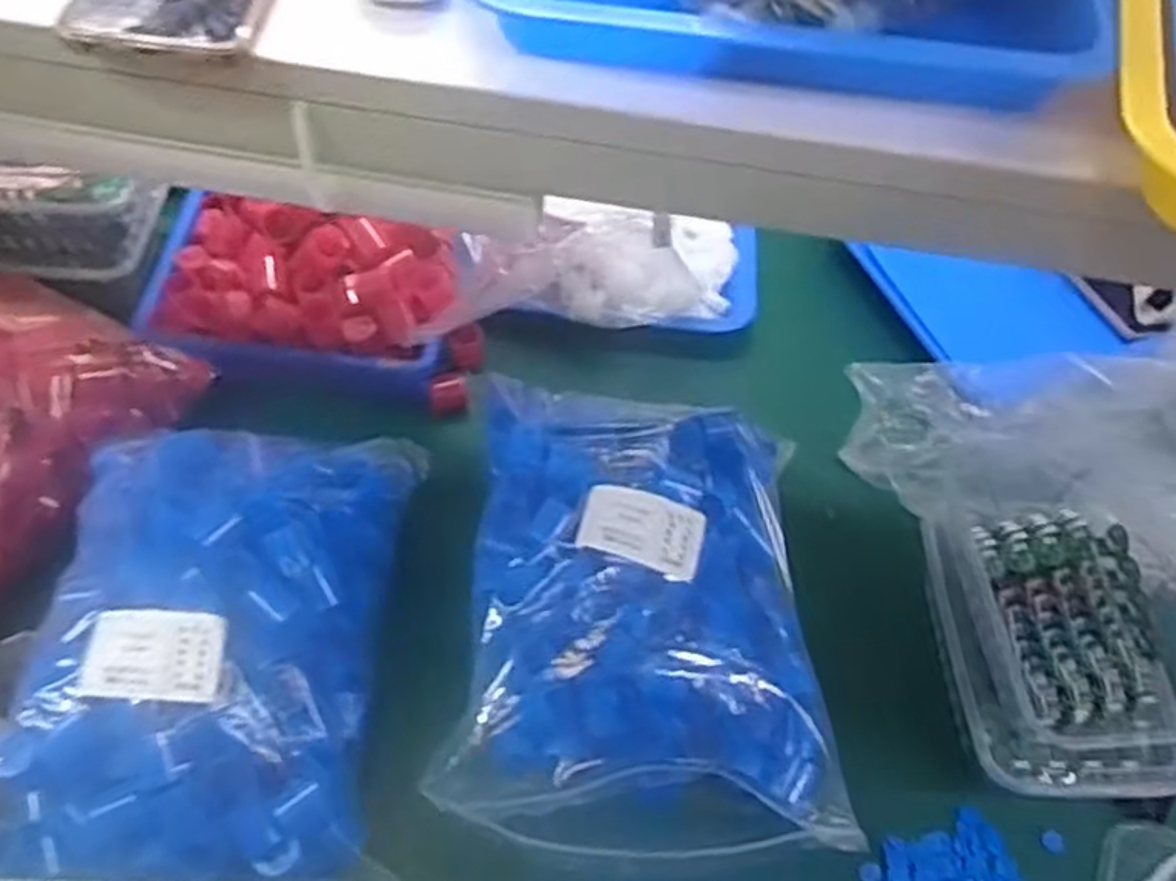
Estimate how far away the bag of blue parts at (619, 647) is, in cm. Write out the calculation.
Endpoints: (643, 402), (643, 859)
True size ≈ 31.3 cm
Apparent size = 859 − 402 = 457 px
Focal length ≈ 1020 px
Distance = focal length × true size / apparent size = 1020 × 31.3 / 457 = 69.9 cm
